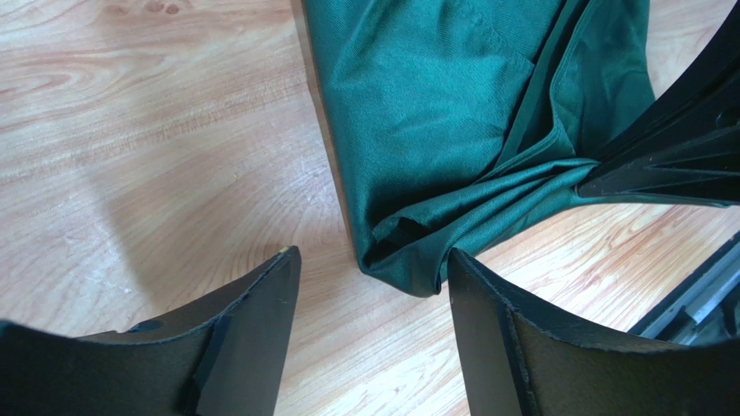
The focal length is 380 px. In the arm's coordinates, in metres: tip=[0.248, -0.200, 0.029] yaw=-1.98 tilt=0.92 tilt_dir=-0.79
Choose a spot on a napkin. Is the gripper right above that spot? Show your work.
Napkin: at (426, 112)
Going straight down, the gripper lands at: (354, 252)
Error right in the image: about 0.036 m
Error up in the image: about 0.065 m
Image right, in the arm's axes = (cos(yaw), sin(yaw)) = (cos(-1.98), sin(-1.98)) = (-0.398, -0.917)
Image up, in the arm's axes = (-sin(yaw), cos(yaw)) = (0.917, -0.398)
Move = error right * image right + error up * image up = 0.036 * (-0.398, -0.917) + 0.065 * (0.917, -0.398) = (0.045, -0.059) m
New position = tip + move = (0.248, -0.200) + (0.045, -0.059) = (0.293, -0.259) m
Distance to move = sqrt(0.045^2 + (-0.059)^2) = 0.074 m
Lined up (within 0.02 m)? 0.074 >= 0.02, so no
